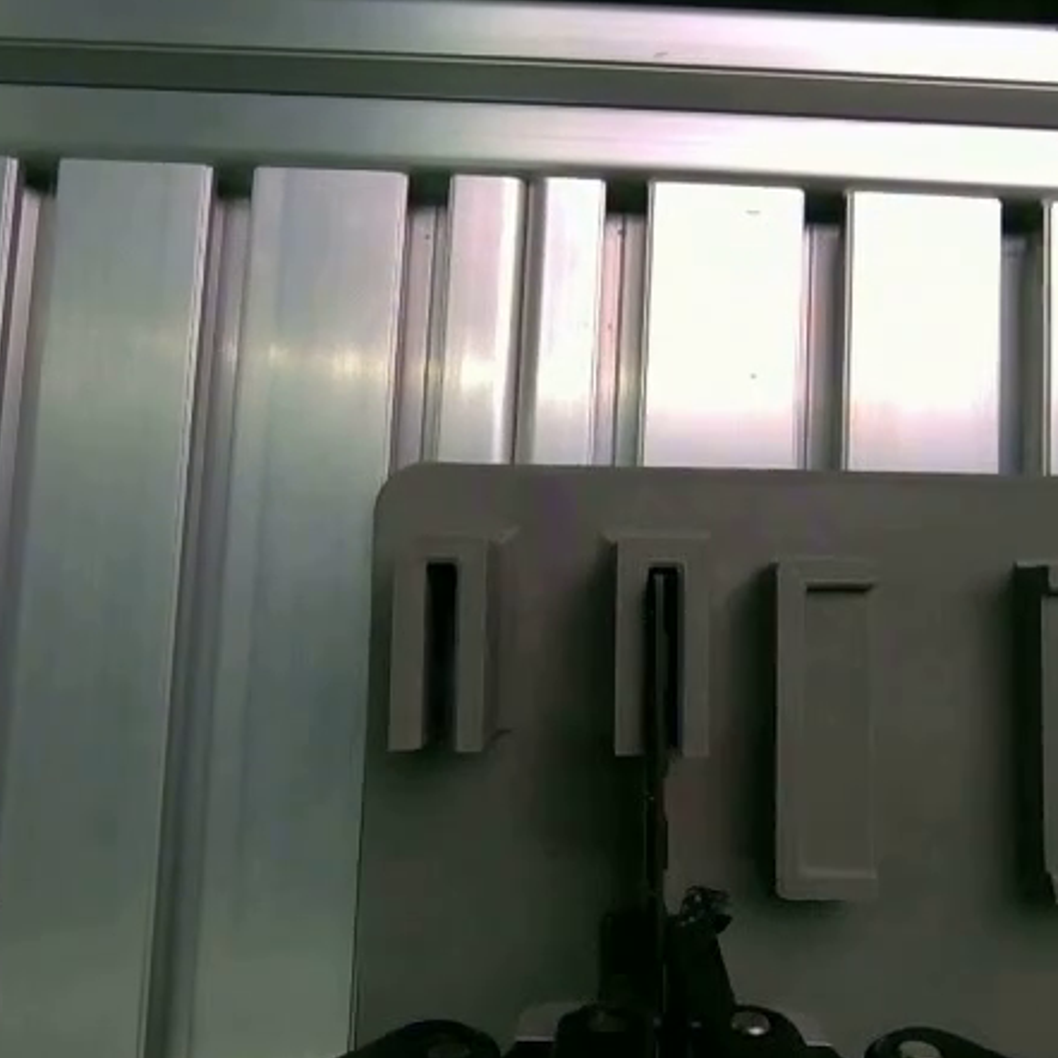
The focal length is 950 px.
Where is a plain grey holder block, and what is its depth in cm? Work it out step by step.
Pixel: (824, 683)
Opposite edges: (825, 561), (825, 901)
Size in pixels = 901 - 561 = 340 px
Real size ≈ 5.9 cm
Depth = focal length × real size / size in pixels = 950 × 5.9 / 340 = 16.5 cm
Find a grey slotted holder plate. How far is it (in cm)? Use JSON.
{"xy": [973, 788], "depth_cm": 17.5}
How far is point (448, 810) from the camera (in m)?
0.17
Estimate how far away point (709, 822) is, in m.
0.17
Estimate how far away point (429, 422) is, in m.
0.18
